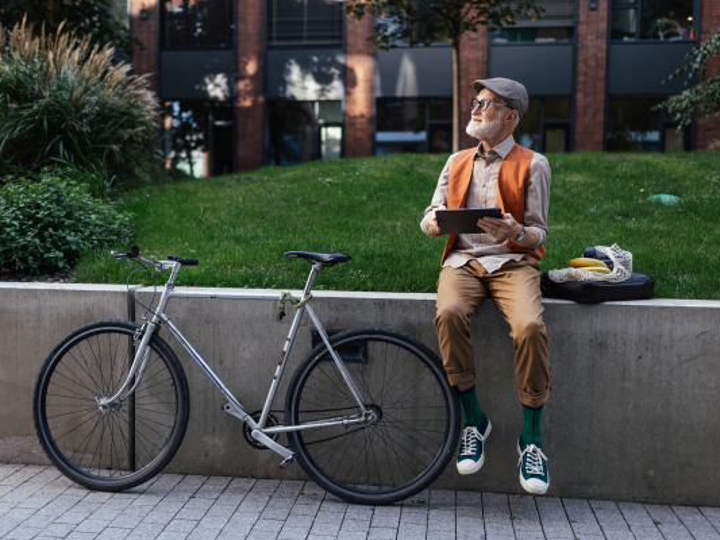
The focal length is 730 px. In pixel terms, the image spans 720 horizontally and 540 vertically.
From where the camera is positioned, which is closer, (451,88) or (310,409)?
(310,409)

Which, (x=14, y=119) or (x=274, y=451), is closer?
(x=274, y=451)

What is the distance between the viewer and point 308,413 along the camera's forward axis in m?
4.10

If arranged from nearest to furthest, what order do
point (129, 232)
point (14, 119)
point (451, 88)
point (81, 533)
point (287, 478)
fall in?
point (81, 533) < point (287, 478) < point (129, 232) < point (14, 119) < point (451, 88)

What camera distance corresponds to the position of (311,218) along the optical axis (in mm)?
7339

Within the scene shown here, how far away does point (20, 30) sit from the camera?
8.99 meters

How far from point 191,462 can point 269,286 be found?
1274 millimetres

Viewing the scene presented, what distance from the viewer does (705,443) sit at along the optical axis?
3.96 meters

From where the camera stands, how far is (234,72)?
2238 cm

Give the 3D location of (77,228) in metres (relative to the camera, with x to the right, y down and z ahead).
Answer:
(-2.30, -0.34, 5.89)

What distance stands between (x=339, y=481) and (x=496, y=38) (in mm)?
19472

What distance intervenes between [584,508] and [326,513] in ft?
4.55

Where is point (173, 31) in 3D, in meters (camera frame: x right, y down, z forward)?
(-5.76, -7.37, 22.42)

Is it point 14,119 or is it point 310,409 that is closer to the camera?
point 310,409

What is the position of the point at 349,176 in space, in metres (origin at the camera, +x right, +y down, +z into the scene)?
(-0.14, -1.24, 9.60)

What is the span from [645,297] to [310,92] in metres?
19.2

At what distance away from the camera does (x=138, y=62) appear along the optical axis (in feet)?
74.2

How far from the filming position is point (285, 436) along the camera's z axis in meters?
4.10

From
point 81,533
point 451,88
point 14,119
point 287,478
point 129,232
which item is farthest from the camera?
point 451,88

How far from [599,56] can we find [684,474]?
63.4 ft

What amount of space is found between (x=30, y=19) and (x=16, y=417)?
1451cm

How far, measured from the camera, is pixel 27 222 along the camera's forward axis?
18.1ft

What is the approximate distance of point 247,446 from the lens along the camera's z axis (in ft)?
14.1
